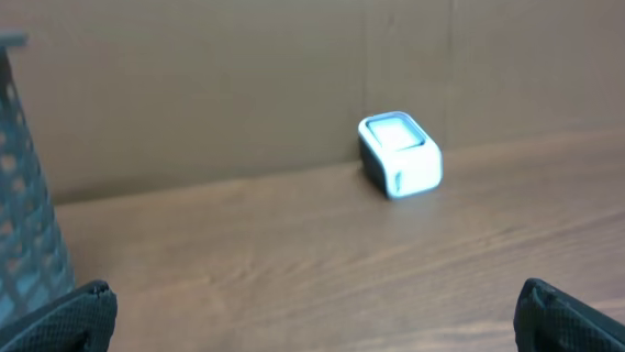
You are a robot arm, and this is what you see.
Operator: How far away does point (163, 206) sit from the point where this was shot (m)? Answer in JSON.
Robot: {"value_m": 0.576}
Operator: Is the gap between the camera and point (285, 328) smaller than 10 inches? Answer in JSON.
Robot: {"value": false}
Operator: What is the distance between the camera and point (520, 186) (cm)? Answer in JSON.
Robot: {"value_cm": 52.2}
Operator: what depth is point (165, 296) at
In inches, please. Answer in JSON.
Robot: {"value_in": 15.4}
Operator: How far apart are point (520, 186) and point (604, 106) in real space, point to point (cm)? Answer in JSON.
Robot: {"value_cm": 32.2}
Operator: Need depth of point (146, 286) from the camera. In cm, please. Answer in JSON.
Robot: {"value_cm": 40.8}
